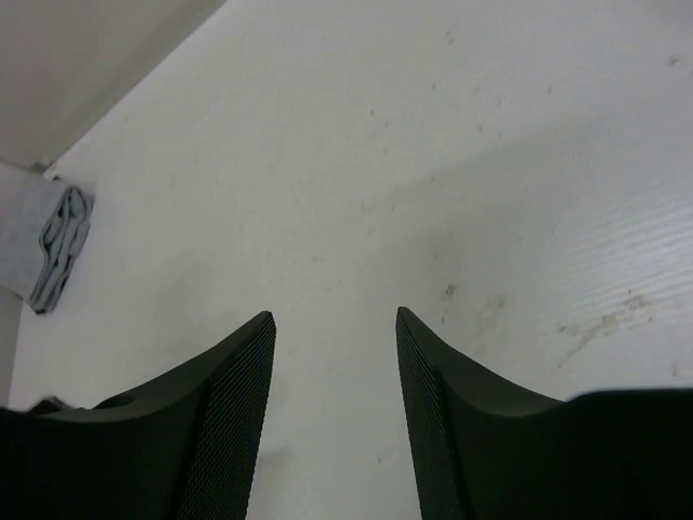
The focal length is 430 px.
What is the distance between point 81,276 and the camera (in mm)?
578

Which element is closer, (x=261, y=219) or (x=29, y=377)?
(x=261, y=219)

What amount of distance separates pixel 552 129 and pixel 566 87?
0.027 meters

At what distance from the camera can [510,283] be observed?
246 millimetres

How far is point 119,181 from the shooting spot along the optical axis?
572 mm

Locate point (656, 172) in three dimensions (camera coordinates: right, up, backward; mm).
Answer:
(157, 46, -215)

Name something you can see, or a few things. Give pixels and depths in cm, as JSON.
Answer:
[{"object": "folded grey garment", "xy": [60, 249], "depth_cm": 58.7}]

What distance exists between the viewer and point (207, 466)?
0.083 metres

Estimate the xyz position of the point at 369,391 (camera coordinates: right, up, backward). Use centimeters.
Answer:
(1.4, -8.5, -28.4)

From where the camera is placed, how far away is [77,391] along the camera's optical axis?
0.518 meters

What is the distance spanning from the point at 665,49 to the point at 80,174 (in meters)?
0.730

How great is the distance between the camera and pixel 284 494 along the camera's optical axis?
0.306m

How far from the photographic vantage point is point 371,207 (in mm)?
316

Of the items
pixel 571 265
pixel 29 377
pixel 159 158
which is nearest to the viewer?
pixel 571 265

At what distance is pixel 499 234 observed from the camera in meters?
0.256

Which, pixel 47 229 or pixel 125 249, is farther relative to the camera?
pixel 47 229

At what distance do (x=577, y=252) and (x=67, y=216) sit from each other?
629mm

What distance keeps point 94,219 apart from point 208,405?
2.009ft
